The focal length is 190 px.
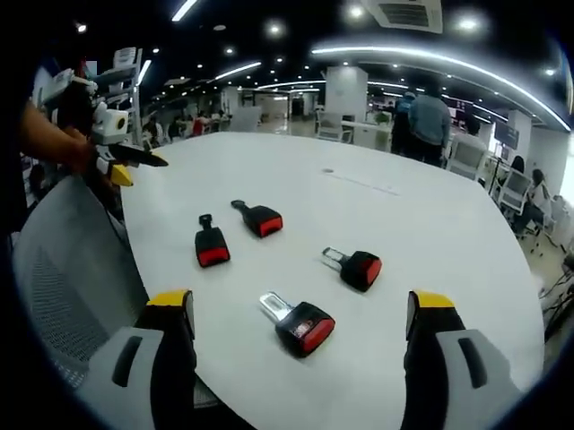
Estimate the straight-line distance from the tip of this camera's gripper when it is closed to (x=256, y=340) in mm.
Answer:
105

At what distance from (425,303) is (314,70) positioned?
6.893 meters

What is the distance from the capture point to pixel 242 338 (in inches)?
6.93

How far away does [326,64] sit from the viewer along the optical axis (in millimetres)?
4508

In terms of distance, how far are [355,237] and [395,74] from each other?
20.494 feet

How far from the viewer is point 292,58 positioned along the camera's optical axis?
458.6 centimetres

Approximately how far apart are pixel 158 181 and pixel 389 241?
32.71 inches

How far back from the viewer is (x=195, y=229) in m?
0.360

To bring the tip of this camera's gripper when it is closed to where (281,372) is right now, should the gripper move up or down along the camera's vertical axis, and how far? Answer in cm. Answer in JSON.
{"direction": "down", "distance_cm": 10.0}

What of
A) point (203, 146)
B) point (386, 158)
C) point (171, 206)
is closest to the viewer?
point (171, 206)

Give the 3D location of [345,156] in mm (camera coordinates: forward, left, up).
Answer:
(916, -273, 291)

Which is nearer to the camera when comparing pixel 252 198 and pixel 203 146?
pixel 252 198

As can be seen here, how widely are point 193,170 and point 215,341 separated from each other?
0.737 m

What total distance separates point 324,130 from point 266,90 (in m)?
4.054

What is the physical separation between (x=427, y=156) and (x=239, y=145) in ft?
5.983

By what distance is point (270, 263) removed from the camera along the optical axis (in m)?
0.285

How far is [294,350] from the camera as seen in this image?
164mm

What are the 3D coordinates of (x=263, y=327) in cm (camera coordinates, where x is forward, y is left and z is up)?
(19.1, 3.4, -13.4)

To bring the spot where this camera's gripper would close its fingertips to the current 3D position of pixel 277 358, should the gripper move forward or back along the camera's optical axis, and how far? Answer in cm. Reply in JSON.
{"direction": "forward", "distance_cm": 3.1}

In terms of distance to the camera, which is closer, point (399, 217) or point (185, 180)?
point (399, 217)

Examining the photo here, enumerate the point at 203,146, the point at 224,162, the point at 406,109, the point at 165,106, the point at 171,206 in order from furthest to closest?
the point at 165,106 → the point at 406,109 → the point at 203,146 → the point at 224,162 → the point at 171,206

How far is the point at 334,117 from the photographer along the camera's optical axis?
3.049 m

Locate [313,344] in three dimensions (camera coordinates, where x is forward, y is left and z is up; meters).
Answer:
(0.155, -0.021, -0.131)

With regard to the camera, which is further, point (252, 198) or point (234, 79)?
point (234, 79)

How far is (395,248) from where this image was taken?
30.8cm

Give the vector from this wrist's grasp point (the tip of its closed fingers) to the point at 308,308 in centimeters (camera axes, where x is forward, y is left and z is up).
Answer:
(6.0, -1.3, -4.1)

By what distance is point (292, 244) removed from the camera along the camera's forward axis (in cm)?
32.7
